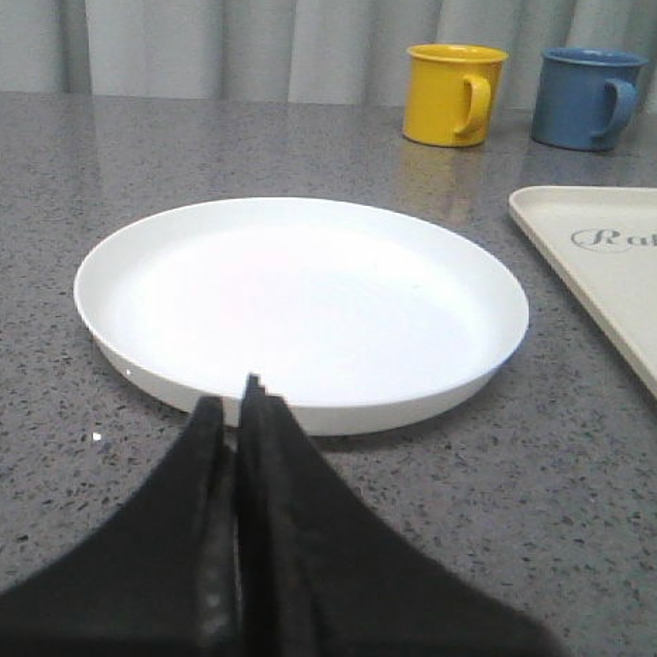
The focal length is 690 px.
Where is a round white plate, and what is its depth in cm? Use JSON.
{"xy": [299, 296], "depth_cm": 31.6}
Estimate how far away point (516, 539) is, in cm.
19.0
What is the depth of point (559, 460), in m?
0.220
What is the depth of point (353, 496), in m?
0.085
